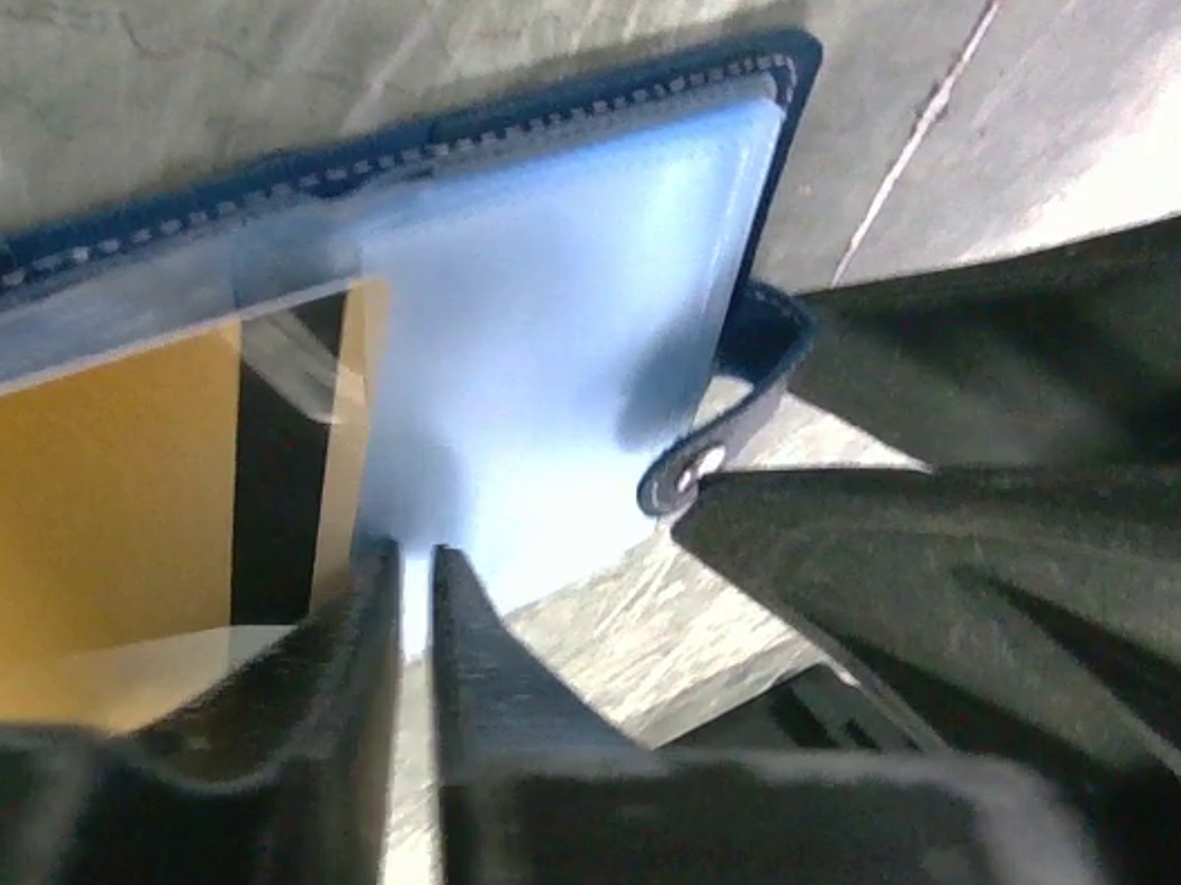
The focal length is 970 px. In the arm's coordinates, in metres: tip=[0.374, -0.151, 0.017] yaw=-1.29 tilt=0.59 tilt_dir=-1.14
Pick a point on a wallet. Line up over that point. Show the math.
Wallet: at (545, 213)
Where the gripper would land: (415, 562)
Error right in the image ≈ 0.017 m
Error up in the image ≈ 0.059 m
Image right, in the arm's axes = (cos(yaw), sin(yaw)) = (cos(-1.29), sin(-1.29)) = (0.277, -0.961)
Image up, in the arm's axes = (-sin(yaw), cos(yaw)) = (0.961, 0.277)
Move = error right × image right + error up × image up = 0.017 × (0.277, -0.961) + 0.059 × (0.961, 0.277) = (0.061, 0.000) m
Goal = tip + move = (0.374, -0.151) + (0.061, 0.000) = (0.435, -0.151) m
Distance to move = √(0.061² + 0.000²) = 0.061 m
Lined up already (within 0.02 m)? 0.061 ≥ 0.02, so no
